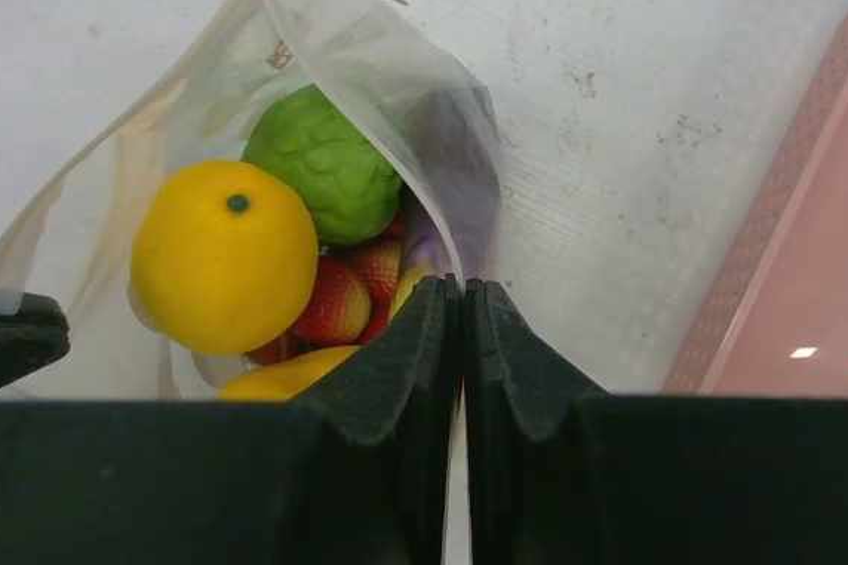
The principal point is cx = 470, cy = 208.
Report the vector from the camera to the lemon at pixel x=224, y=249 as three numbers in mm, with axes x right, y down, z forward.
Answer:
(-79, 13, 207)
